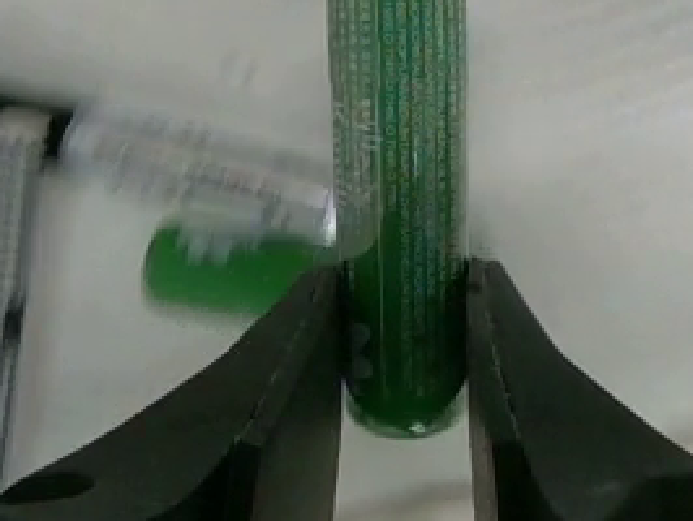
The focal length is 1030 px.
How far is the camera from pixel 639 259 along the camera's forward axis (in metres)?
0.195

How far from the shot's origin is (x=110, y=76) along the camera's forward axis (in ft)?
0.676

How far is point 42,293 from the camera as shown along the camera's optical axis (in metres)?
0.223

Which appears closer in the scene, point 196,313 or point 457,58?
point 457,58

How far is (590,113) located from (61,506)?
0.167m

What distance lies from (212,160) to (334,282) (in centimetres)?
7.3

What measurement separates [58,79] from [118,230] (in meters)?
0.033

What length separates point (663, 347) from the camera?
0.200 meters

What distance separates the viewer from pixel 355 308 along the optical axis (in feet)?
0.404

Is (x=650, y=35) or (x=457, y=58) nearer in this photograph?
(x=457, y=58)

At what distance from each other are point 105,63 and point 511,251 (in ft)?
0.289

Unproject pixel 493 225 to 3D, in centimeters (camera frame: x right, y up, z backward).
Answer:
(2.9, 0.7, -19.9)

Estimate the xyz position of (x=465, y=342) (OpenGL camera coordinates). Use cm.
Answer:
(1.5, -1.0, -13.2)

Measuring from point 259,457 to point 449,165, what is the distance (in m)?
0.059

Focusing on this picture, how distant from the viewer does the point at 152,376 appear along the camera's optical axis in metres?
0.224

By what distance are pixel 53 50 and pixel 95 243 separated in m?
0.040

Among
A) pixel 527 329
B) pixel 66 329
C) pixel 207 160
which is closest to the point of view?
pixel 527 329

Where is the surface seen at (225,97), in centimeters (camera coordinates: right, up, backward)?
(-2.4, 3.2, -20.3)

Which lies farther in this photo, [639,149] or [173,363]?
[173,363]

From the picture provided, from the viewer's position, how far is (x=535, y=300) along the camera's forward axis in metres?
0.202

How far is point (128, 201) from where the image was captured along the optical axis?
213 millimetres

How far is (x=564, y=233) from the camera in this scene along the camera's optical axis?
19.7 cm

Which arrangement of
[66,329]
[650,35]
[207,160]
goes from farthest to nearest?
[66,329] → [207,160] → [650,35]
